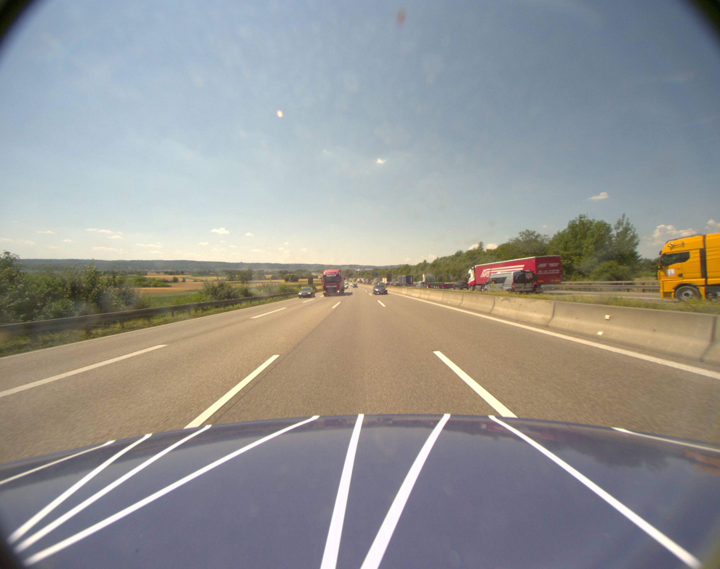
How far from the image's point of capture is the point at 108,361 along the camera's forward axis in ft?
20.7

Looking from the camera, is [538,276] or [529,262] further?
[529,262]

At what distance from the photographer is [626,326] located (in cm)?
562

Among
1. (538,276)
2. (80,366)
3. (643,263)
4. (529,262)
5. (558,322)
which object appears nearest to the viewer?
(80,366)

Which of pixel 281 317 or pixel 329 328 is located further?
pixel 281 317

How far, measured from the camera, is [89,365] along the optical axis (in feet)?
19.8

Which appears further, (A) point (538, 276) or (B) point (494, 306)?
(A) point (538, 276)

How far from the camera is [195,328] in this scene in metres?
11.2

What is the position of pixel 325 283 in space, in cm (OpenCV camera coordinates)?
(-509, -16, 3689)

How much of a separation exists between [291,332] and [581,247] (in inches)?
2496

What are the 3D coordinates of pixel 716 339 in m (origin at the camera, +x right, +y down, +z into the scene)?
(5.92, 0.92, 4.18)

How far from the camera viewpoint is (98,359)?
655 cm

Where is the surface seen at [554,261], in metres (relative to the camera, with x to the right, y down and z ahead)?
(19.57, -2.29, 25.55)

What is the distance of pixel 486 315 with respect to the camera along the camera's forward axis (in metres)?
11.6

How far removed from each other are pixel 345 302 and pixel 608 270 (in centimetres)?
4583

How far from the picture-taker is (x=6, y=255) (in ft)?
34.8

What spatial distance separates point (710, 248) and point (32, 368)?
27.2 metres

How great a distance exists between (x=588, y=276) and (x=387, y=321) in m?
51.5

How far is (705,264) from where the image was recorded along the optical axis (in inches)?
526

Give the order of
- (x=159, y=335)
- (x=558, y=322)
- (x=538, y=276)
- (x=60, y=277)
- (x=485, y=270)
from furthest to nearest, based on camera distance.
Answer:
1. (x=485, y=270)
2. (x=538, y=276)
3. (x=60, y=277)
4. (x=159, y=335)
5. (x=558, y=322)

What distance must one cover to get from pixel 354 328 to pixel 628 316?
7509 mm

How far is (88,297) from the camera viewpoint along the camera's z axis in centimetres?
1249

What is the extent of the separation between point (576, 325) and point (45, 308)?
19998 millimetres
